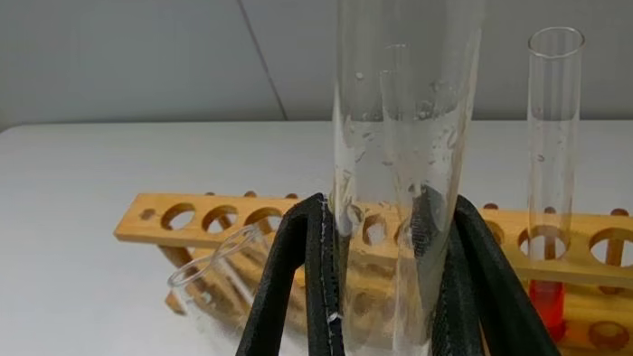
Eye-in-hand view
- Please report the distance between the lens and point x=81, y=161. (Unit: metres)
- Roughly 0.616 m
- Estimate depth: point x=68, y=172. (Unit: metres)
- Roughly 0.608 m
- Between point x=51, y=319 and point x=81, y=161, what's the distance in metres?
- Roughly 0.217 m
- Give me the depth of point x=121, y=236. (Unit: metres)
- Roughly 0.354 m
